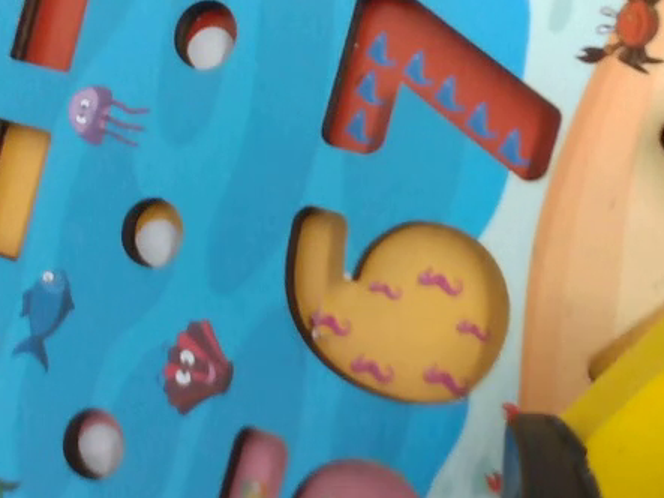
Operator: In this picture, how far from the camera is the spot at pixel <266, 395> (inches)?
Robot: About 6.6 in from the camera.
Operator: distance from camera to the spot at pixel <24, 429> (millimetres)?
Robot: Maybe 189 mm.
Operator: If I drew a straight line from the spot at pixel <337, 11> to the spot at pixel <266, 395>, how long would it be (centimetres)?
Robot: About 7.2 cm apart.
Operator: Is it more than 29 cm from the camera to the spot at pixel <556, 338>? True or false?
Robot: False
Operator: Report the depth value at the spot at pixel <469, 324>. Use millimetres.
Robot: About 153 mm from the camera.
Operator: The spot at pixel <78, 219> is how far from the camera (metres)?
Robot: Around 0.190 m.
